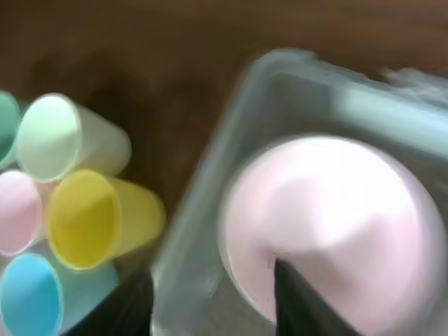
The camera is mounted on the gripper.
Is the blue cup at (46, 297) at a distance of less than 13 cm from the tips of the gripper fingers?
No.
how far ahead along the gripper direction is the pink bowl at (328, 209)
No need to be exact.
Around 9 cm.
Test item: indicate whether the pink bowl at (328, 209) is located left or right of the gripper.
Right.
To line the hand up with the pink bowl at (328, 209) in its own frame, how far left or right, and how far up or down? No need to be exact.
Right by 8 cm and down by 3 cm.
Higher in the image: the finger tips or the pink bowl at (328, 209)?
The pink bowl at (328, 209).
